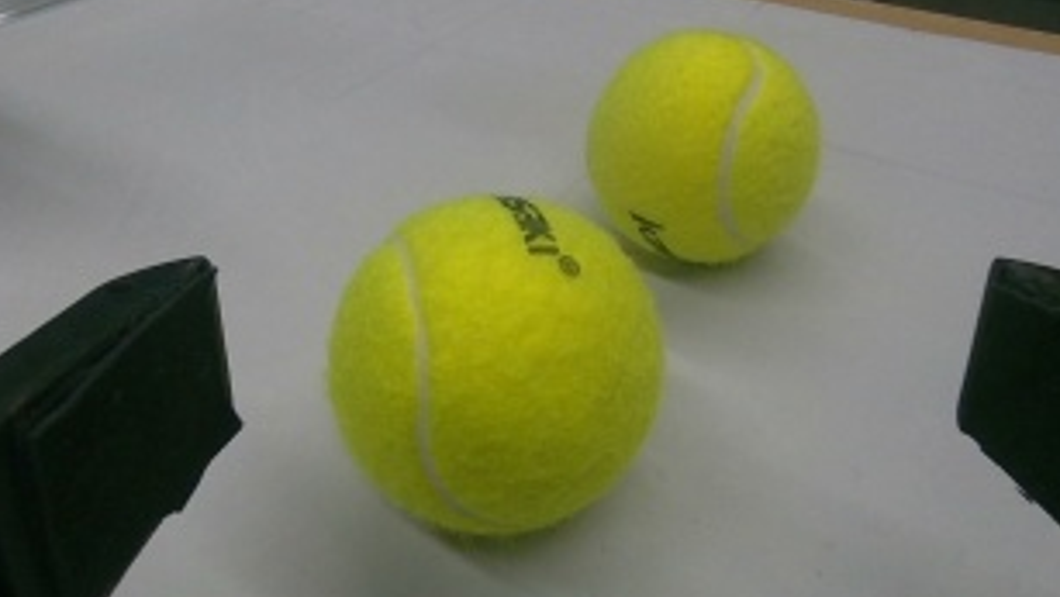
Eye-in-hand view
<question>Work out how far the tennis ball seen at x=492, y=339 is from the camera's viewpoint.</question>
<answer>About 12.3 cm from the camera.</answer>
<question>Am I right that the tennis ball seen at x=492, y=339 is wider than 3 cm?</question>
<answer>yes</answer>
